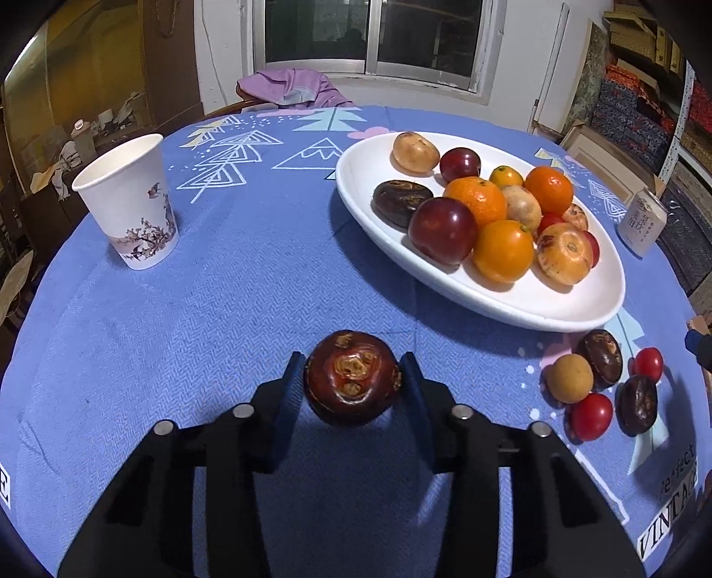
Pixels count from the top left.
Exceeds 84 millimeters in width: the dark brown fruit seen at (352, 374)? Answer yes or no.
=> No
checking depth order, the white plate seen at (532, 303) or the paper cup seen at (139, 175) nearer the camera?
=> The paper cup
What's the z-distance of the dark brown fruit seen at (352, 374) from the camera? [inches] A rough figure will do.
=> 4 inches
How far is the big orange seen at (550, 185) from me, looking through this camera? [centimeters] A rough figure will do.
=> 17 centimeters
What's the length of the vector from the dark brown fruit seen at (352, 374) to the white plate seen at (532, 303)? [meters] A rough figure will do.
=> 0.13 meters
